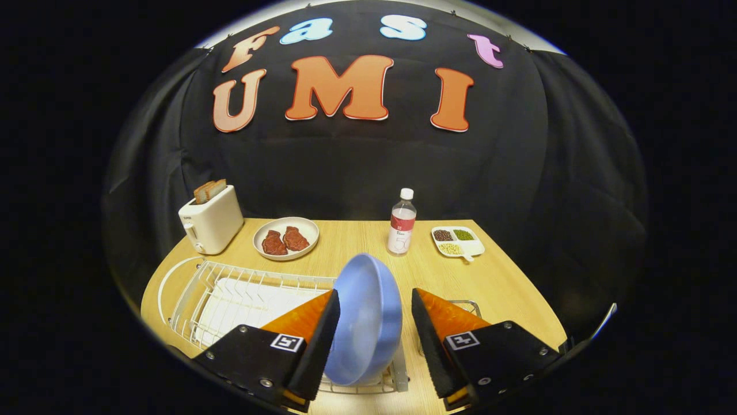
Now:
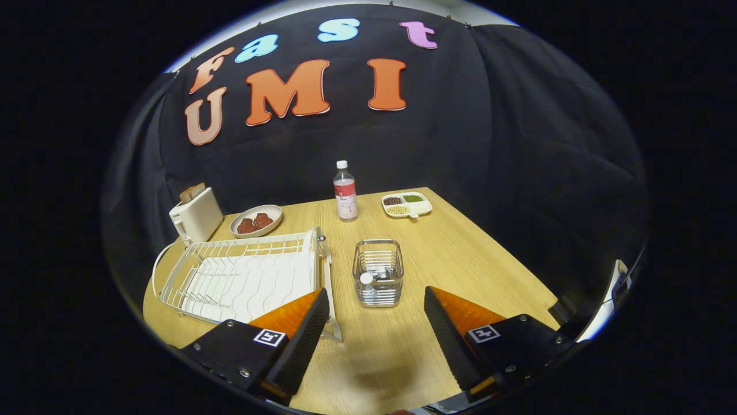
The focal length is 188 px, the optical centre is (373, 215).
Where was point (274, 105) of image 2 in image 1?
[323, 100]
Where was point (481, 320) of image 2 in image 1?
on the gripper
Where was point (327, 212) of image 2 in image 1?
[372, 238]
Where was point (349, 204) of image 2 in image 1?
[405, 240]
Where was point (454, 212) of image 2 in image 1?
[502, 256]
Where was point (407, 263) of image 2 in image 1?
hidden
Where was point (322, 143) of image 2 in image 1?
[372, 155]
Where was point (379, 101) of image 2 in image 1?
[442, 117]
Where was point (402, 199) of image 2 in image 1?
[452, 235]
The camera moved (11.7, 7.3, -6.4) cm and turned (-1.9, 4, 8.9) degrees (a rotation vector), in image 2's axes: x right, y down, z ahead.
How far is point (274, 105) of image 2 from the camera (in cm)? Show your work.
In image 1: (323, 100)
Lens distortion: too large to triangulate
Estimated depth ≈ 53.4 cm
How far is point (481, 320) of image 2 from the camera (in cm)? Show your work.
In image 1: it moves with the camera, so can't triangulate
Estimated depth ≈ 7.8 cm
